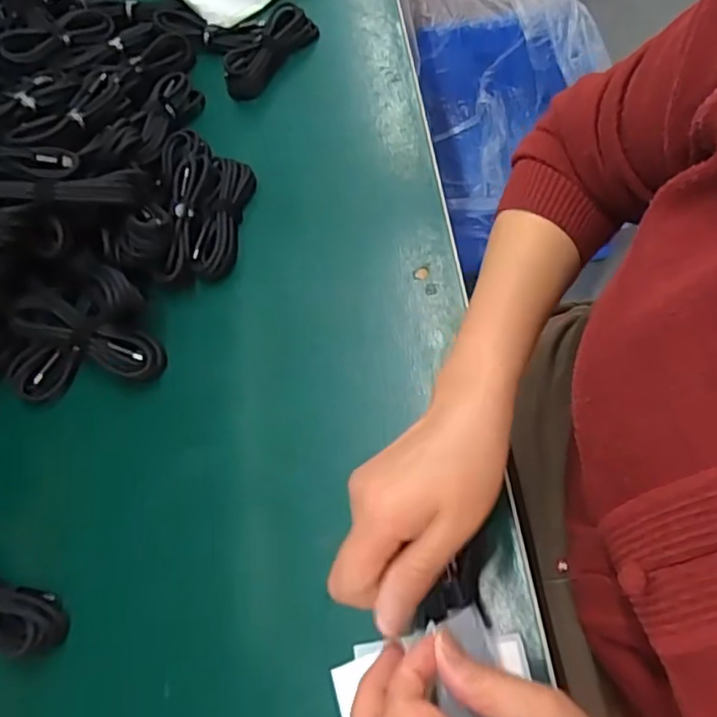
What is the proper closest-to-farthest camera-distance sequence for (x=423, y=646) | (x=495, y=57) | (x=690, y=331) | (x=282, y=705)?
1. (x=690, y=331)
2. (x=423, y=646)
3. (x=282, y=705)
4. (x=495, y=57)

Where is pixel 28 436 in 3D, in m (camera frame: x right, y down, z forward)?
(-0.233, 0.053, 0.494)

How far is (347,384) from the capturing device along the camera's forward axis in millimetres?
445

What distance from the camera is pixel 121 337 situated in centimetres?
47.2

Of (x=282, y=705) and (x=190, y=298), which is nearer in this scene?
(x=282, y=705)

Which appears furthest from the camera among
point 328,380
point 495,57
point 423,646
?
point 495,57

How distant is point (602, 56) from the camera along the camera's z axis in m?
1.172

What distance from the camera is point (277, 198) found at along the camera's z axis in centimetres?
52.0

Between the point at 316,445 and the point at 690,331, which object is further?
the point at 316,445

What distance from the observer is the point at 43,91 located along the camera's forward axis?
523 mm

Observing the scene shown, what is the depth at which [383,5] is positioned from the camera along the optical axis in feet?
1.945

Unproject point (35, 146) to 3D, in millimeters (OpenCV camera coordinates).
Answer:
(-234, -161, 483)

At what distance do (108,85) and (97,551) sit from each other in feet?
1.251

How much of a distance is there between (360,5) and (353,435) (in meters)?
0.454

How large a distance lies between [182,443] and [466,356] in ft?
0.762

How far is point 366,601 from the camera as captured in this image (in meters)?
0.302

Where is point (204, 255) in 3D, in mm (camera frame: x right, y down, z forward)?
(-114, -82, 490)

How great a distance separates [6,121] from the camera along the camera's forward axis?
1.616ft

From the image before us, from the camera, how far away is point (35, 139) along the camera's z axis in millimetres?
492

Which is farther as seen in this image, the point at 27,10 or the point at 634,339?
the point at 27,10

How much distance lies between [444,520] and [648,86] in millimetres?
246

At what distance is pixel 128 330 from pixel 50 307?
5.8 centimetres

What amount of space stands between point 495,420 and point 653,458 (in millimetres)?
90
